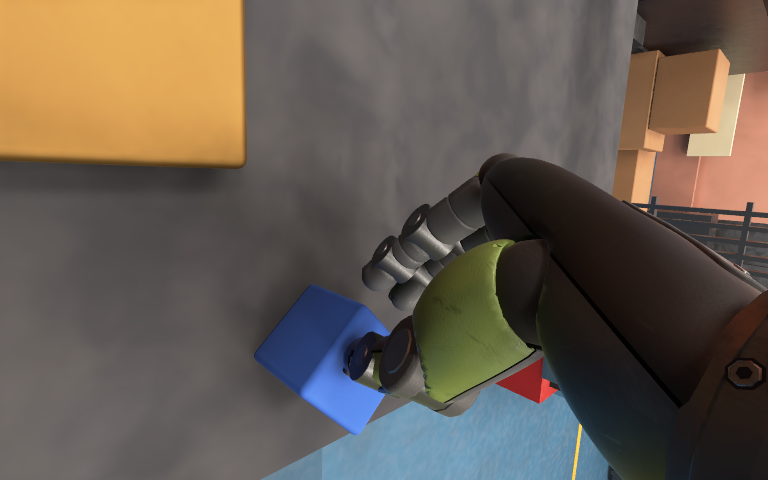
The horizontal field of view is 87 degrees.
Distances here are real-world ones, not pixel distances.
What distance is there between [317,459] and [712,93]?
2618 millimetres

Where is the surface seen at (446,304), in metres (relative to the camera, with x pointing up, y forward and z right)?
(-0.015, 0.095, 0.015)

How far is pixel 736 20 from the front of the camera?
191.4 cm

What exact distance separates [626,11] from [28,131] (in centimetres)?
51.2

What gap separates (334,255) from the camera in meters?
0.208

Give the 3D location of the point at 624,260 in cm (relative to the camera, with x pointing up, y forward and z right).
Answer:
(-0.4, 6.9, 4.2)

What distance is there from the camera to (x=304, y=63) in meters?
0.180

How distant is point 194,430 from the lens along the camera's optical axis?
17.1cm

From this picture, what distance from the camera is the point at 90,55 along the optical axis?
0.117 meters

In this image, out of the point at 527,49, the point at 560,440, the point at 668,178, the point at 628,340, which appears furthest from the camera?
the point at 668,178

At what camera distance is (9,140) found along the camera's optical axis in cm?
10.8

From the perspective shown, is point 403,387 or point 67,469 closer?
point 403,387

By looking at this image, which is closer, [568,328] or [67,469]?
[568,328]

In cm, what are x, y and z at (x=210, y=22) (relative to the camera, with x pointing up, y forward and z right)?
(7.4, 13.8, -5.9)

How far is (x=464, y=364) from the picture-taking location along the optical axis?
95 millimetres

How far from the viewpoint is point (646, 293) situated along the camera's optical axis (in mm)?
63

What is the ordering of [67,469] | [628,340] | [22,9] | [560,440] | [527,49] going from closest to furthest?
[628,340] → [22,9] → [67,469] → [527,49] → [560,440]

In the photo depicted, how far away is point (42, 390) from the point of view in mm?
133

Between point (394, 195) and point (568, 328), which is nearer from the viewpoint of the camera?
point (568, 328)

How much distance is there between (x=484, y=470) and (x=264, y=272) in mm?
2566

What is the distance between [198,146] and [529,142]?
26.3cm

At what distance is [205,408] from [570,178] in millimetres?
168

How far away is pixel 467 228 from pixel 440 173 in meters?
0.114
